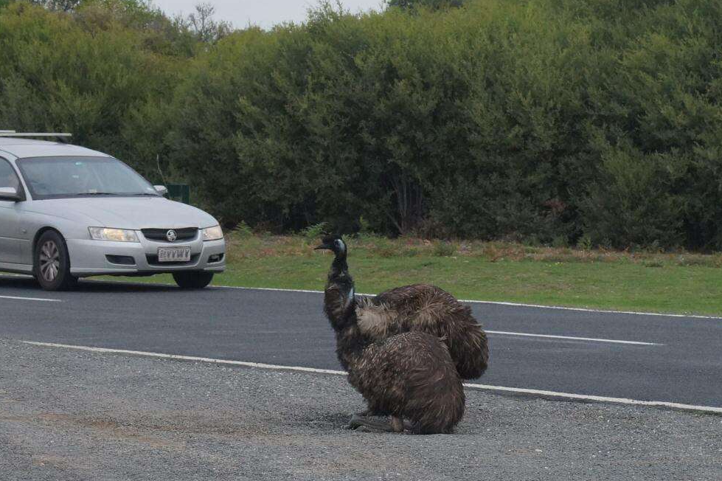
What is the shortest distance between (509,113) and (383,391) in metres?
34.8

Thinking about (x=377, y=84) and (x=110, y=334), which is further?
(x=377, y=84)

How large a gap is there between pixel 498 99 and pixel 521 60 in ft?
3.05

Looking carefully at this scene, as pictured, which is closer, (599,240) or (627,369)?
(627,369)

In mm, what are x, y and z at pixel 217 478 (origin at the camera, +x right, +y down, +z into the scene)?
(-707, 1175, 13426)

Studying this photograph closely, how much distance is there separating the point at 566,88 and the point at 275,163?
24.4 ft

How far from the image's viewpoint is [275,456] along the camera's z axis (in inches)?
576

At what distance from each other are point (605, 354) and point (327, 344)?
273 centimetres

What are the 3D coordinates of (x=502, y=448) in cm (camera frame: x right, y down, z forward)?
(81, 119, 1549)

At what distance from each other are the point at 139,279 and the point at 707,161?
38.4 feet

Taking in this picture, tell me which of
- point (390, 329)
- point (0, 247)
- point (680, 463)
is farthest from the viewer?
point (0, 247)

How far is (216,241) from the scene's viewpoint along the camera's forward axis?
36.1 metres

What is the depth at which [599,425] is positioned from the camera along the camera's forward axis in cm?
1749

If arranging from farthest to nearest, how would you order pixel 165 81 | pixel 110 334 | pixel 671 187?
pixel 165 81, pixel 671 187, pixel 110 334

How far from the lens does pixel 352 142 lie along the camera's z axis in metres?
55.8

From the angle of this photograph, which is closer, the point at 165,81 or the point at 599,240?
the point at 599,240

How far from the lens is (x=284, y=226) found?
196ft

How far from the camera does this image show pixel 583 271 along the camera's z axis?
41278 mm

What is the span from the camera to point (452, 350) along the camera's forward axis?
18340 mm

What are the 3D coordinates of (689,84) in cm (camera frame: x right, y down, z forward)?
(592, -281, 4890)

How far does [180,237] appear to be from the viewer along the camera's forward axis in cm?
3537

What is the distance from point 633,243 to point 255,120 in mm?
11093

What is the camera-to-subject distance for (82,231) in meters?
34.7
